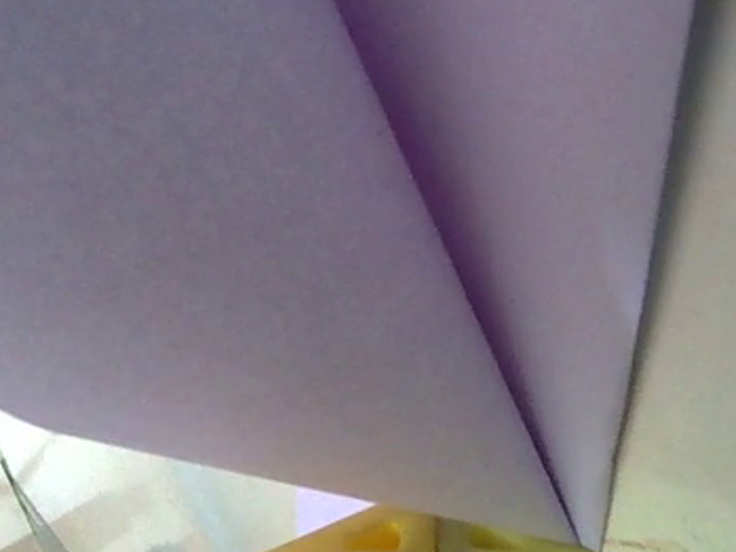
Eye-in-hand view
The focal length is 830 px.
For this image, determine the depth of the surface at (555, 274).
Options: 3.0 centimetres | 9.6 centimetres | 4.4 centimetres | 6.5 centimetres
6.5 centimetres
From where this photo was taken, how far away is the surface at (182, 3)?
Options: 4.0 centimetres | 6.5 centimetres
6.5 centimetres
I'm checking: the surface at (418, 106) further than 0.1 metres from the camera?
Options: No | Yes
No
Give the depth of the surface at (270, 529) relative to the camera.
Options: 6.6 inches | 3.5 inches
6.6 inches
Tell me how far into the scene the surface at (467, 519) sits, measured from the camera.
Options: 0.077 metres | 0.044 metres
0.077 metres
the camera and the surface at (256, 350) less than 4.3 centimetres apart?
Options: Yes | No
No
